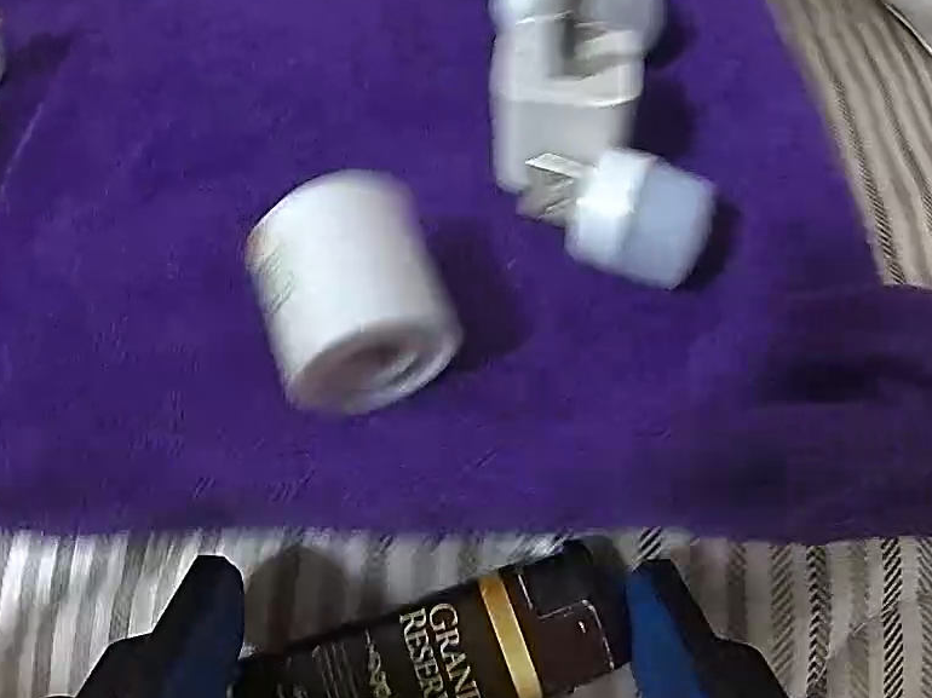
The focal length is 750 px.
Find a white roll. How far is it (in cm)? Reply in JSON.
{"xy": [354, 310], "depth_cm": 11.6}
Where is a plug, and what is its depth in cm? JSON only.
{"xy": [571, 68], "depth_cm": 13.6}
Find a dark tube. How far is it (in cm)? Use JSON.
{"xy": [420, 679], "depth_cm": 11.2}
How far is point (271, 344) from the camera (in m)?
0.146
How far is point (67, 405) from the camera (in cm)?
14.4
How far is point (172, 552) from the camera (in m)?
0.133
